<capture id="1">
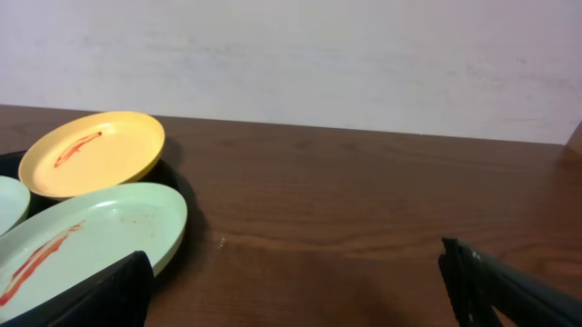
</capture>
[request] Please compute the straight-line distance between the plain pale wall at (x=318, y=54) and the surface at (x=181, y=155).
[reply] The distance is about 30.1 centimetres.
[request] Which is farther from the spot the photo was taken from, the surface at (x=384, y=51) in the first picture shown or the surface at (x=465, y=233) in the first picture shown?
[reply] Looks like the surface at (x=384, y=51) in the first picture shown.
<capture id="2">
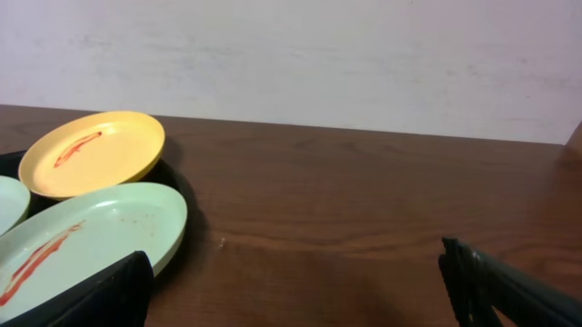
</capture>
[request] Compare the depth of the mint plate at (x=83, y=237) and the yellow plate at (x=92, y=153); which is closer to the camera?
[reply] I'd say the mint plate.
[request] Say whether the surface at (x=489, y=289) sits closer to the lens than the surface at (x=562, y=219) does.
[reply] yes
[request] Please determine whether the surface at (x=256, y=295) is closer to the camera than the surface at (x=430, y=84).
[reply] yes
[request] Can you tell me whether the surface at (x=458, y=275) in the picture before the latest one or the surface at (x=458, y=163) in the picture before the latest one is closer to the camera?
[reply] Should be the surface at (x=458, y=275) in the picture before the latest one.
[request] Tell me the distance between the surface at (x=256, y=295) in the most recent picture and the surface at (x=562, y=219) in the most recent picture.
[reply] Somewhere around 43.0 centimetres.
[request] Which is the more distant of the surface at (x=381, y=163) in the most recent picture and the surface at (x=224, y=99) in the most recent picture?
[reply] The farther one is the surface at (x=224, y=99) in the most recent picture.
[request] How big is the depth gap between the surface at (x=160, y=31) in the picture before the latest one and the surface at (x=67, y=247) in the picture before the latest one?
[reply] 23.9 centimetres.
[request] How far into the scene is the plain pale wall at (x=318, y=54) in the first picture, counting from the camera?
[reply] Approximately 53.7 centimetres.
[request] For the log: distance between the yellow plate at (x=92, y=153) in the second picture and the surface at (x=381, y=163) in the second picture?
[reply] Estimated: 44.9 centimetres.
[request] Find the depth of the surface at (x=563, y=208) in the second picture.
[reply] It's about 42.4 centimetres away.
